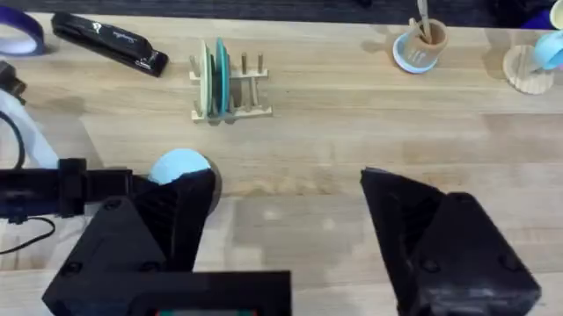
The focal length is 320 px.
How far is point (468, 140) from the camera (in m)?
0.559
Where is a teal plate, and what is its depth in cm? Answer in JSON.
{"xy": [222, 77], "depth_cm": 41.7}
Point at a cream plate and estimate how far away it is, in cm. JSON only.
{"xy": [204, 77], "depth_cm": 42.8}
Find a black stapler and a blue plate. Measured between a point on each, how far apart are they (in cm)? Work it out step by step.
Black stapler: at (110, 39), depth ≈ 47.7 cm
Blue plate: at (177, 165), depth ≈ 48.9 cm
Difference in the image plane ≈ 21.0 cm
Depth difference = 48.9 − 47.7 = 1.2 cm
Distance = √(difference in the image plane² + depth difference²) = √(21.0² + 1.2²) = 21.0 cm
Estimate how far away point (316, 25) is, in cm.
58.5
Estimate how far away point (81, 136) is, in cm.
49.1
